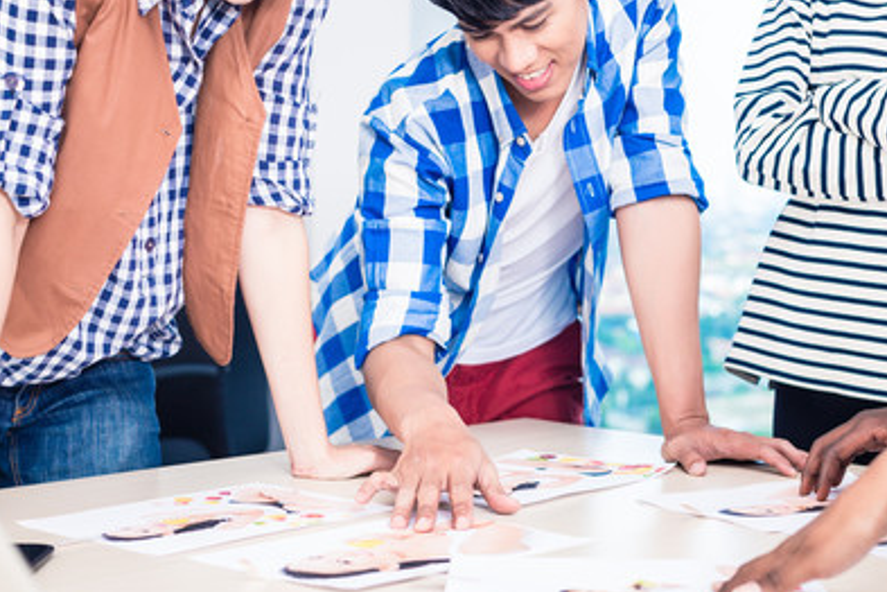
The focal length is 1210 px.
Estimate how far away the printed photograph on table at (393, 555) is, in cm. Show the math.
Edge pixels: (204, 562), (585, 540)
True size: about 32.2 cm
Size in pixels = sqrt((585 - 204)^2 + (562 - 540)^2) = 382 px
Distance from the camera = focal length * true size / size in pixels = 1210 * 32.2 / 382 = 102.0 cm
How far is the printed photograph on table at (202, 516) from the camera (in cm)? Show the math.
Edge pixels: (23, 525), (381, 505)
True size: about 34.0 cm
Size in pixels = sqrt((381 - 23)^2 + (525 - 505)^2) = 359 px
Distance from the camera = focal length * true size / size in pixels = 1210 * 34.0 / 359 = 114.6 cm
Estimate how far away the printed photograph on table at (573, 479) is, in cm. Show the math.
Edge pixels: (510, 496), (671, 464)
True size: about 18.4 cm
Size in pixels = sqrt((671 - 510)^2 + (496 - 464)^2) = 164 px
Distance from the camera = focal length * true size / size in pixels = 1210 * 18.4 / 164 = 135.8 cm
